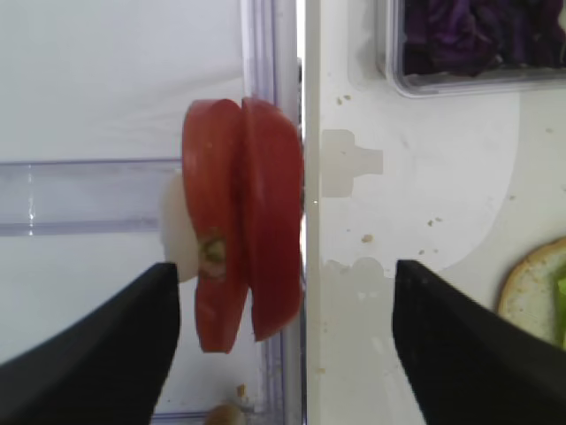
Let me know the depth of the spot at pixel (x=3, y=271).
approximately 8.3 inches
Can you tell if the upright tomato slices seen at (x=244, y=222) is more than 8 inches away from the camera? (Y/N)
N
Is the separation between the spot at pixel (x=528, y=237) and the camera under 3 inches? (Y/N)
N
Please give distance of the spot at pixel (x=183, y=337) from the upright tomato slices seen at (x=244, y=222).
approximately 4.3 inches
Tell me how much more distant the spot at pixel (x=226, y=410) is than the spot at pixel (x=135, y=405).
approximately 4.3 inches
